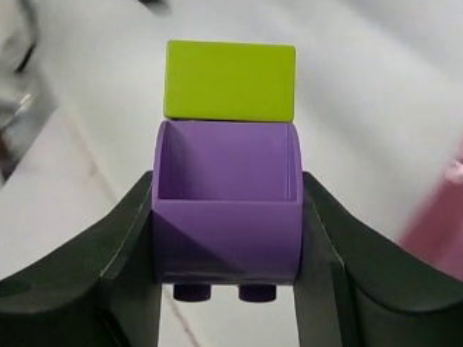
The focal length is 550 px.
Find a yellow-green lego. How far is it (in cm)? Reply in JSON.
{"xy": [228, 82], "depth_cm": 13.3}
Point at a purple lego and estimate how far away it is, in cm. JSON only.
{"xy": [228, 236], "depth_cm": 11.6}
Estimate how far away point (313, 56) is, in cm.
46.0
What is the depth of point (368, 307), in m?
0.069
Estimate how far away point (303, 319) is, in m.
0.124
